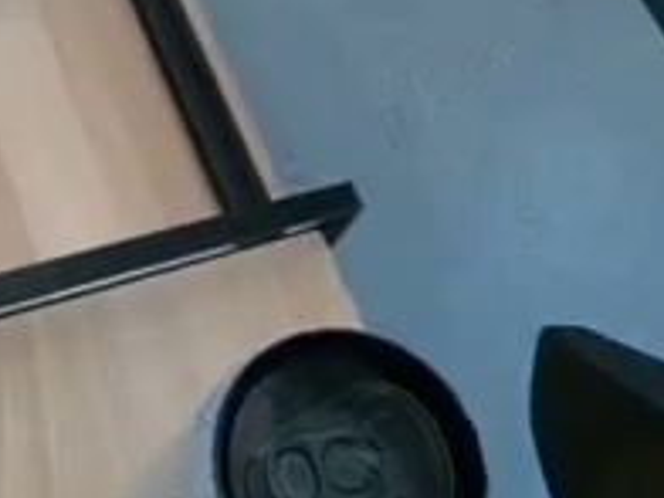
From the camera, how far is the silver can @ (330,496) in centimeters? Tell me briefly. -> 21.2 cm or so.
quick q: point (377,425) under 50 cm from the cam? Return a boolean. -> true
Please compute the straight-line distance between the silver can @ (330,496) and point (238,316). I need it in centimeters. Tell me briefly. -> Straight line: 18.3 cm.
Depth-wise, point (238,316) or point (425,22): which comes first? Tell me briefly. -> Going with point (238,316).
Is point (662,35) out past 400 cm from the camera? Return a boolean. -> false
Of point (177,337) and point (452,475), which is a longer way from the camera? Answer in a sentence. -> Point (177,337) lies farther out.
